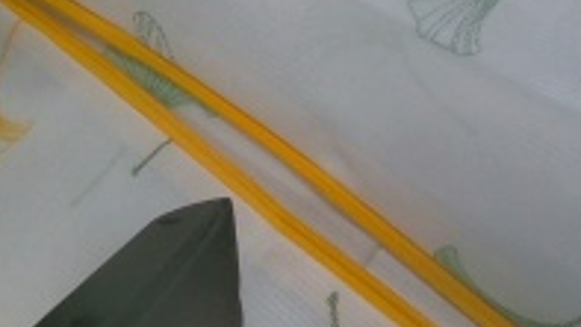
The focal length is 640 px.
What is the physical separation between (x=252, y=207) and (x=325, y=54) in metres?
0.052

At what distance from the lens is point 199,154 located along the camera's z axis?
0.191 metres

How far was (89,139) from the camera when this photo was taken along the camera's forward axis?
0.210 m

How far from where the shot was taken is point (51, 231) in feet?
0.646

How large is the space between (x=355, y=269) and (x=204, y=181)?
5.4cm

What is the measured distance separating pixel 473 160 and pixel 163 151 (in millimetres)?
90

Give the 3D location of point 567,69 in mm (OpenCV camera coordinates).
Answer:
(73, -26, 161)

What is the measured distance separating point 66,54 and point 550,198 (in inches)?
6.56

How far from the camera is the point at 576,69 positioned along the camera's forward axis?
160 mm

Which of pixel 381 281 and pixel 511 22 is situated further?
pixel 511 22

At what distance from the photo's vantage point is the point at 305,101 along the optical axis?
0.187 meters

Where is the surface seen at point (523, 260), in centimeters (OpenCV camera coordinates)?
(5.3, 2.2, 14.0)

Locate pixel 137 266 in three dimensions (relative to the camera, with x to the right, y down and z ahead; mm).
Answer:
(-18, 13, 85)

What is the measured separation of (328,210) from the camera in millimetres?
166

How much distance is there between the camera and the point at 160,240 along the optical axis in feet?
0.307

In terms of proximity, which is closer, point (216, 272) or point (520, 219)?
point (216, 272)

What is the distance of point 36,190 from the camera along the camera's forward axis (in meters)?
0.207

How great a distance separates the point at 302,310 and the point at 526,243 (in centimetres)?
5.6

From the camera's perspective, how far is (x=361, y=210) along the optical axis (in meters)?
0.161

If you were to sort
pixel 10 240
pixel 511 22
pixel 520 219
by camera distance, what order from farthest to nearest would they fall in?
pixel 10 240, pixel 511 22, pixel 520 219

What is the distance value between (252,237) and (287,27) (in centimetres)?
7.0

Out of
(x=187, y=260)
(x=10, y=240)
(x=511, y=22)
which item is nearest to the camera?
(x=187, y=260)
